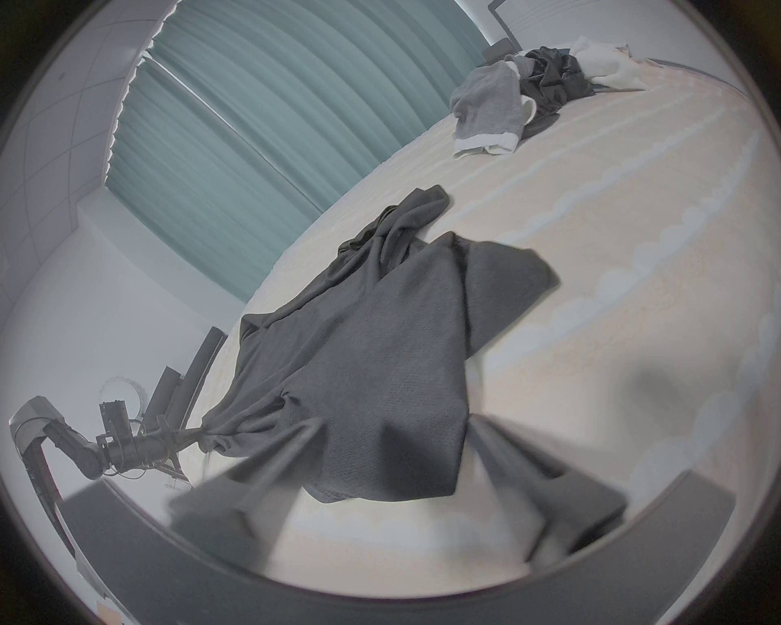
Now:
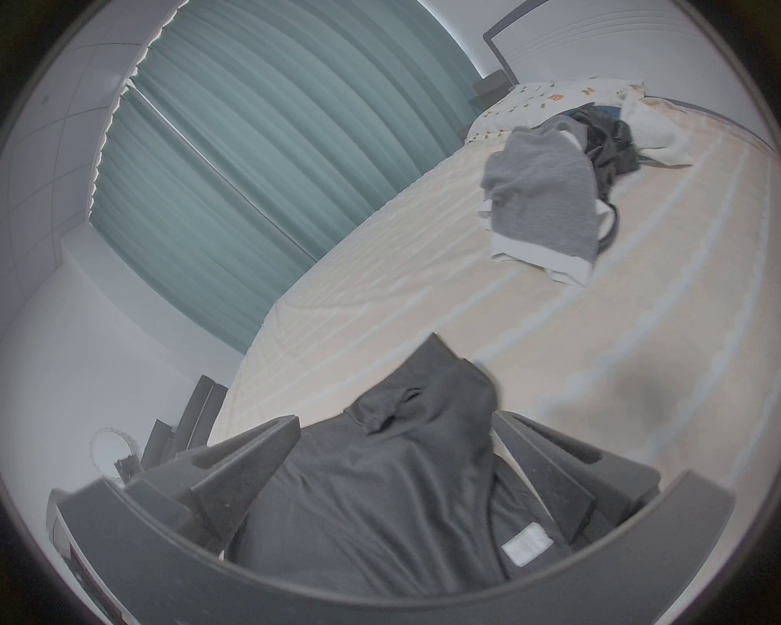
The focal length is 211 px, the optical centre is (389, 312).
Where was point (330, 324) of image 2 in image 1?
[327, 237]
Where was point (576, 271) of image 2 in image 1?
[505, 141]
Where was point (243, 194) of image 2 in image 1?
[258, 150]
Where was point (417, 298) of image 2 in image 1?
[395, 194]
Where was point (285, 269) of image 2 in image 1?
[295, 223]
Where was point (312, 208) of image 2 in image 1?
[323, 163]
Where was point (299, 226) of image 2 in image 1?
[310, 181]
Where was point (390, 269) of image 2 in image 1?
[381, 188]
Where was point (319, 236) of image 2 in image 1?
[328, 191]
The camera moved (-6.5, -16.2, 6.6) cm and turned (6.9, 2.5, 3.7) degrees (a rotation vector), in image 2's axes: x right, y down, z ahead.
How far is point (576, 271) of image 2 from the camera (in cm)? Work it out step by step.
In image 1: (505, 141)
Lens distortion: too large to triangulate
Depth by eye ≈ 17.2 cm
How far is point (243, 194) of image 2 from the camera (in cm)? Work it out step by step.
In image 1: (258, 150)
Lens distortion: too large to triangulate
Depth by eye ≈ 118.4 cm
